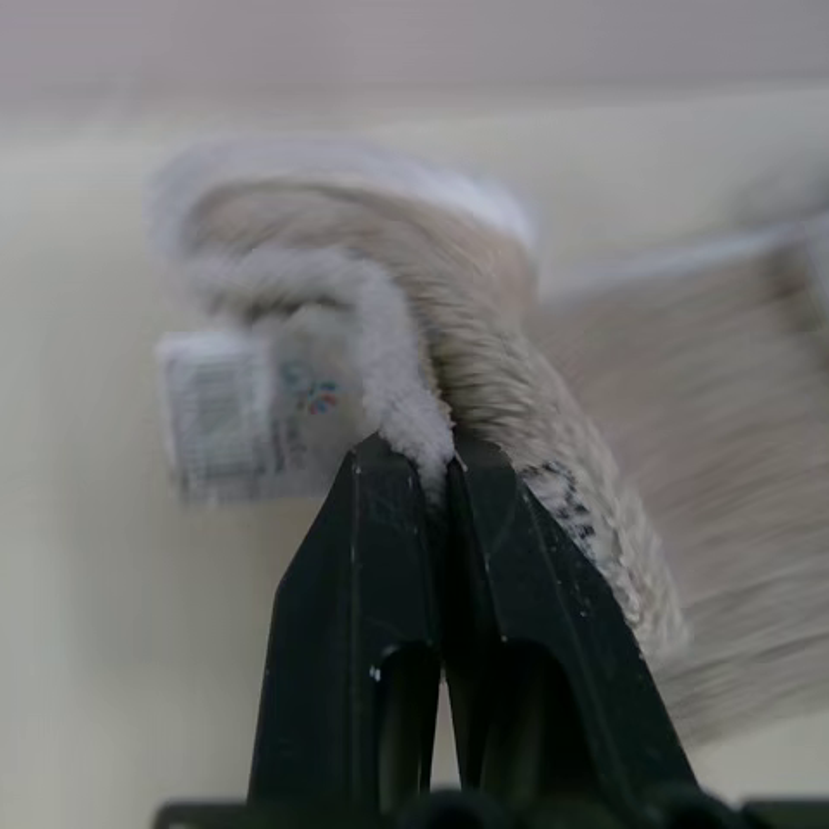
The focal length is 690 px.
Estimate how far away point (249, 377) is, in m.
0.110
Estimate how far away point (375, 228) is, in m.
0.109
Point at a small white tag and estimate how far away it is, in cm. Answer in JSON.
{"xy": [265, 415], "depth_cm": 10.9}
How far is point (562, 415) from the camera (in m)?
0.100
